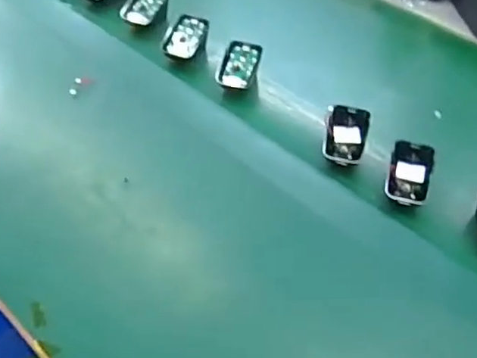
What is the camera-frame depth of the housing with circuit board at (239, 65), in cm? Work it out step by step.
Opposite edges: (246, 42), (232, 89)
True size across the view ≈ 6.1 cm
Size in pixels = √((246 - 232)² + (89 - 42)²) = 49 px
Focal length ≈ 540 px
Depth = focal length · true size / size in pixels = 540 · 6.1 / 49 = 67.2 cm
